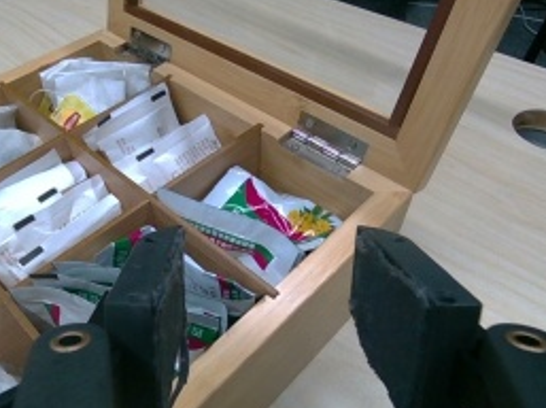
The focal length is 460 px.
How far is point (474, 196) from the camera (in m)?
0.297
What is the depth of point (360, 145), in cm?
20.9
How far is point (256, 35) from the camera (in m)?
0.244
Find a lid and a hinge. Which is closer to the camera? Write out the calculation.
Lid: pixel (243, 26), depth ≈ 24.9 cm
Hinge: pixel (317, 141), depth ≈ 22.1 cm
Comparison: 22.1 < 24.9
Closer to the camera: hinge
